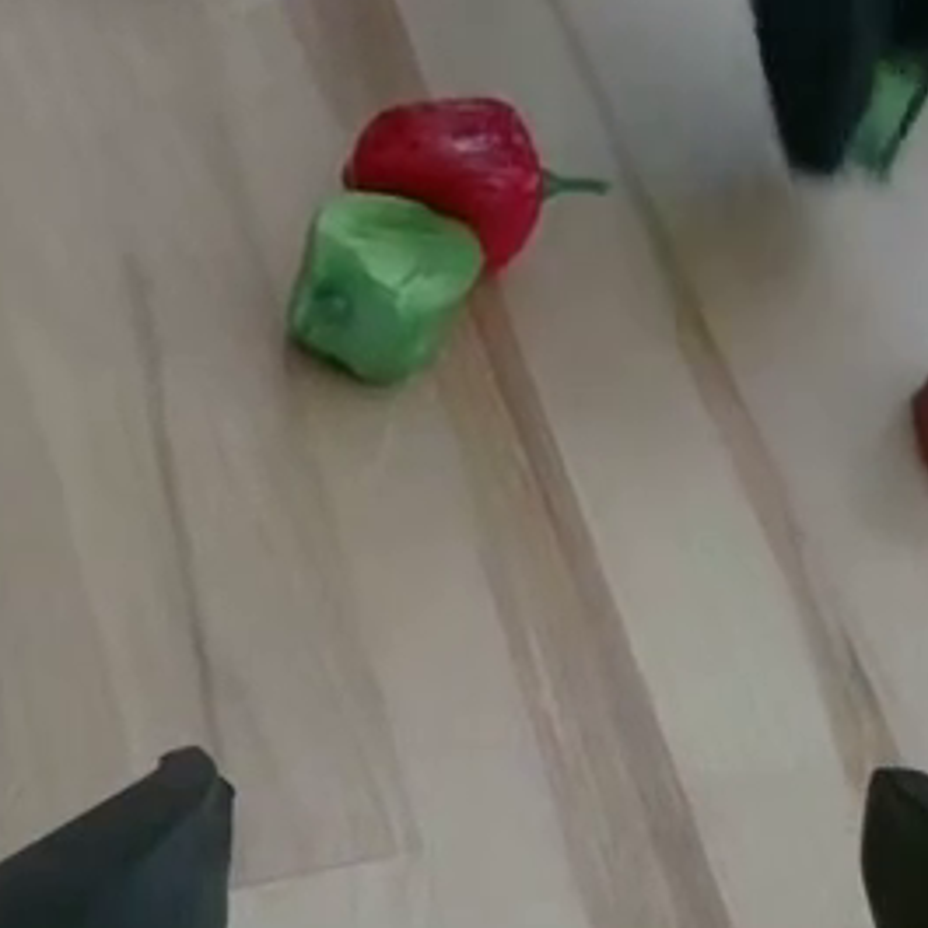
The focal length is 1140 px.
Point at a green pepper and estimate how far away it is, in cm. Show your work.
Position in the image: (393, 257)
Endpoints: (340, 361), (418, 204)
Apparent size = √((418 − 340)² + (361 − 204)²) = 175 px
Actual size ≈ 3.2 cm
Distance = focal length × actual size / apparent size = 1140 × 3.2 / 175 = 20.8 cm
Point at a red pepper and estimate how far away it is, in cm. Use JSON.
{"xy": [446, 152], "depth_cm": 20.7}
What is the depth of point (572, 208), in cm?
24.6
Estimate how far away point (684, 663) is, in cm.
19.8
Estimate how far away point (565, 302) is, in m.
0.231
